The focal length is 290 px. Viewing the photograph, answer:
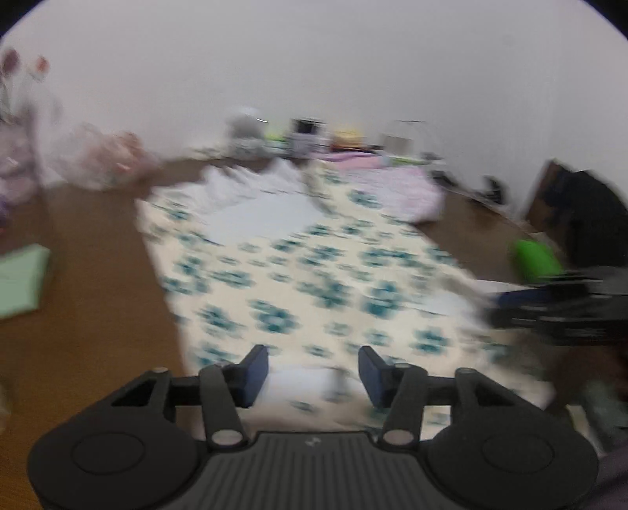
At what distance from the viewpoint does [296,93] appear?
65.4 cm

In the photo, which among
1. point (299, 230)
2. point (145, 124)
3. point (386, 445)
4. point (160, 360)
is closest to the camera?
point (386, 445)

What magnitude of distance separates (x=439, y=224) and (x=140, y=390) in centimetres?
47.2

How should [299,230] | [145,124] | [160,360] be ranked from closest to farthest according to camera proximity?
1. [160,360]
2. [299,230]
3. [145,124]

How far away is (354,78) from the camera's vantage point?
650mm

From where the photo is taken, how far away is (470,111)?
0.725m

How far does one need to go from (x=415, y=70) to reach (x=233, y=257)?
2.453 feet

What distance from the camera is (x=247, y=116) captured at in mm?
610

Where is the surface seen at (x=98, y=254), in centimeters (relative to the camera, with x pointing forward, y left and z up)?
(30.1, 28.0, 2.9)

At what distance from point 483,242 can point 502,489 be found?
0.466 meters

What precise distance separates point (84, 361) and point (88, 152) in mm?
503

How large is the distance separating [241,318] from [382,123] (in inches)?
28.87

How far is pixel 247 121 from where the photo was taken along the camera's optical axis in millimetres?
619

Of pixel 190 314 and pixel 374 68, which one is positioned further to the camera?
pixel 374 68

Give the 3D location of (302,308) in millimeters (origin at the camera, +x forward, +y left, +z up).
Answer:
(261, 12, -27)

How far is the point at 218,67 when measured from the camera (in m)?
0.561

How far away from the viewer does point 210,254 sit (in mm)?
313

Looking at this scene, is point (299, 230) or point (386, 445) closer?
point (386, 445)

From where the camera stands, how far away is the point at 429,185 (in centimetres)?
44.5

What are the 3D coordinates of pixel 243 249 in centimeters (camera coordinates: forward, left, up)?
(32.6, 8.2, 3.2)

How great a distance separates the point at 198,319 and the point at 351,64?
0.739 metres

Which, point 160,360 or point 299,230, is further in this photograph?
point 299,230

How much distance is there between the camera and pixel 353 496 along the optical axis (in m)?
0.041
